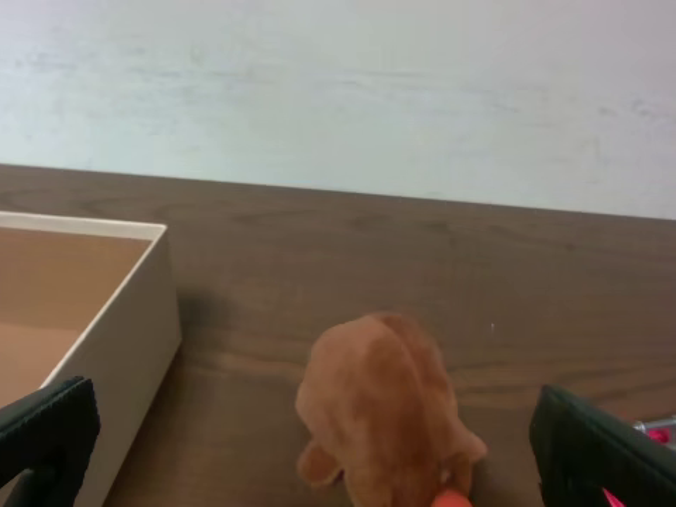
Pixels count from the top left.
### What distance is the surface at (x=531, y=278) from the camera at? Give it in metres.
The surface at (x=531, y=278) sits about 0.466 metres away.

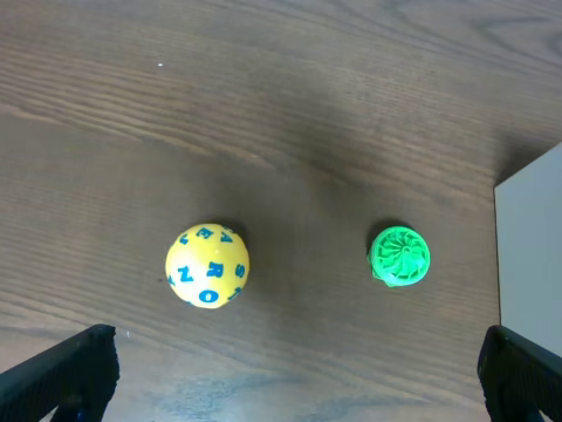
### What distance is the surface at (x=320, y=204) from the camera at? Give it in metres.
The surface at (x=320, y=204) sits about 0.368 metres away.

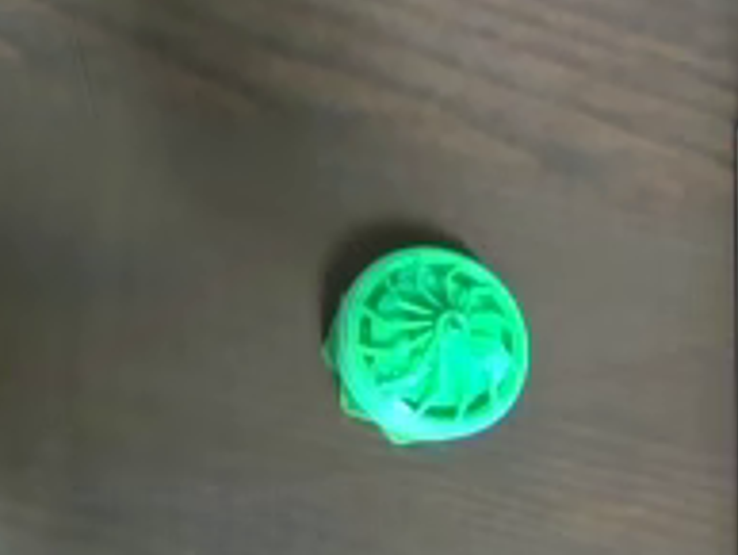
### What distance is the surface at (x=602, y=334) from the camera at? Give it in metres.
The surface at (x=602, y=334) sits about 0.390 metres away.

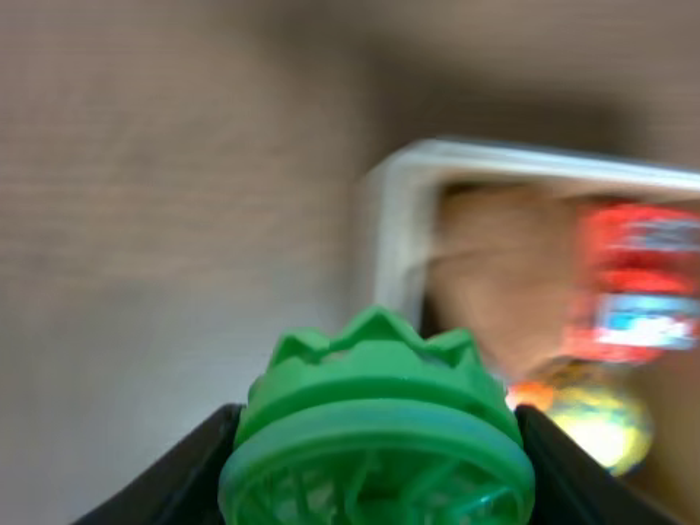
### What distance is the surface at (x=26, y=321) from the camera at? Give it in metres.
The surface at (x=26, y=321) sits about 0.280 metres away.

